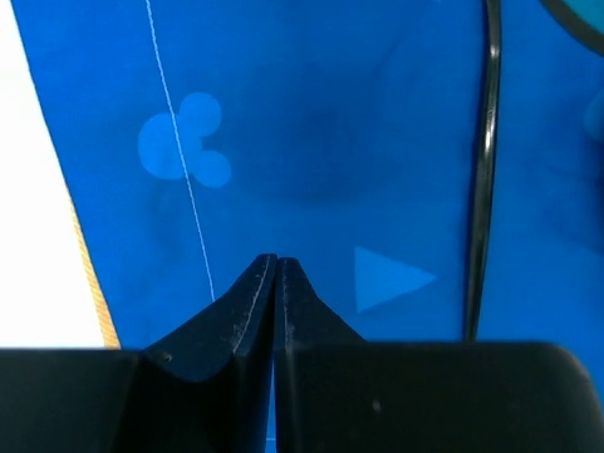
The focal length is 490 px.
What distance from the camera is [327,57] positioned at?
0.158 m

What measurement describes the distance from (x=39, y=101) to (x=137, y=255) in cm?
6.7

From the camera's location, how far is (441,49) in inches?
6.17

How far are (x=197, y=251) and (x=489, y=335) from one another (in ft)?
0.419

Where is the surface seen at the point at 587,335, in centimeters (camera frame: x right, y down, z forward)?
(12.2, 4.7, 21.1)

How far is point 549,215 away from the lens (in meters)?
0.184

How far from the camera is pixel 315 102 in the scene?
0.542 feet

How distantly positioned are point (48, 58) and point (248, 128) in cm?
7.0

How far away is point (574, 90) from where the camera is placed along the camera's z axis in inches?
6.39

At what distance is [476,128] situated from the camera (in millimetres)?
169

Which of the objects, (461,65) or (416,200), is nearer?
(461,65)

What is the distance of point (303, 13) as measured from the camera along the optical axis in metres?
0.152

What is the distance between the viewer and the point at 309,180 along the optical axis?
17.9 cm

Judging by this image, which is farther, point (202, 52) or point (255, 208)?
point (255, 208)

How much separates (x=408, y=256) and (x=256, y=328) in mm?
115

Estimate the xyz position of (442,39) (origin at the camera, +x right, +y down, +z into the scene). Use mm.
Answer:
(45, -60, 155)

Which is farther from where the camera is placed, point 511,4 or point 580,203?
point 580,203

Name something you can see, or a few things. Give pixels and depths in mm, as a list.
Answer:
- fork (484, 152): 170 mm
